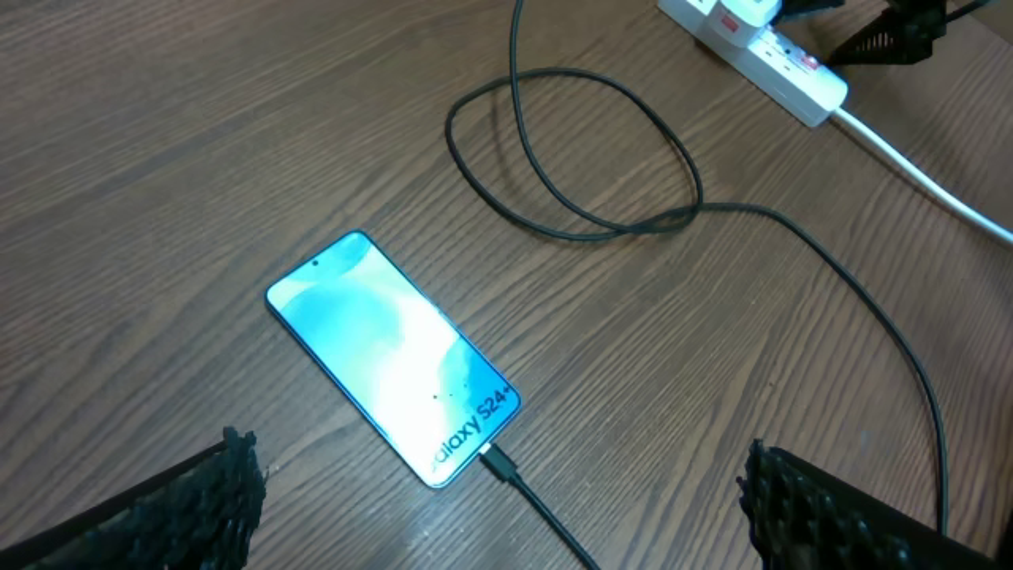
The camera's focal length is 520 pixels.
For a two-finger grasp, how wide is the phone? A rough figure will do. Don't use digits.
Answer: three inches
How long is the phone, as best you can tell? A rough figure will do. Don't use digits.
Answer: six inches
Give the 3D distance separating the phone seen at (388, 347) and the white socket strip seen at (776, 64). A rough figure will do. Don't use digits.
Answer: eighteen inches
